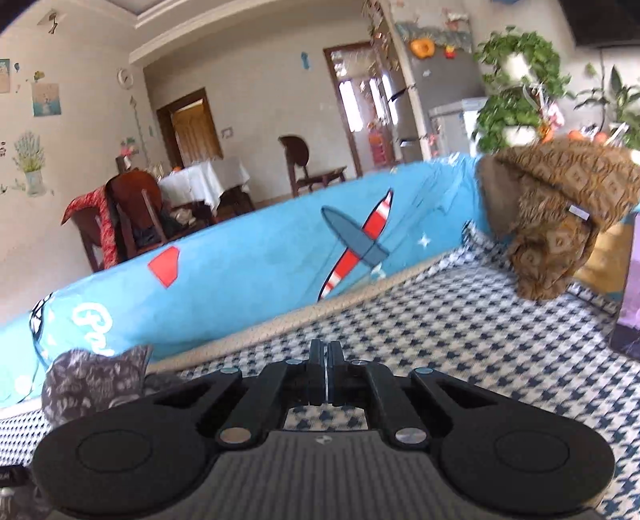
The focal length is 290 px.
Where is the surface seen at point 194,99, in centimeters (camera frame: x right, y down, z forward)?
(-182.9, -254.7, 341.5)

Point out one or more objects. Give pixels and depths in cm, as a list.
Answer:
- garment (92, 384): 22.3 cm

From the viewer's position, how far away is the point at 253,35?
3.041 m

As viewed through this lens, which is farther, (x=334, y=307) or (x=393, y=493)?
(x=334, y=307)

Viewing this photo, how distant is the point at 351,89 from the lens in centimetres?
356.4

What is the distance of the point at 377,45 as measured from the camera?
1.772 m

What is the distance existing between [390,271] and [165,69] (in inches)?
183.26

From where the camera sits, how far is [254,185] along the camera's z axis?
12.909 feet

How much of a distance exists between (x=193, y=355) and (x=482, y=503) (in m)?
0.453

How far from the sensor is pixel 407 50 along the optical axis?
4.859 feet

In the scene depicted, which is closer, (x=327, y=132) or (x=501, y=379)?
(x=501, y=379)

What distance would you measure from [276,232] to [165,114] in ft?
14.432

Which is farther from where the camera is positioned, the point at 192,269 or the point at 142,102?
the point at 142,102

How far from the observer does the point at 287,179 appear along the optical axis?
12.736 feet

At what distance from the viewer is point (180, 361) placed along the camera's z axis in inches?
16.23

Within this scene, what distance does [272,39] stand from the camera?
3089mm

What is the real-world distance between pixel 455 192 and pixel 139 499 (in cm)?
56.0

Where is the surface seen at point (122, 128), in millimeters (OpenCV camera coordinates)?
(-1930, -1443, 2133)
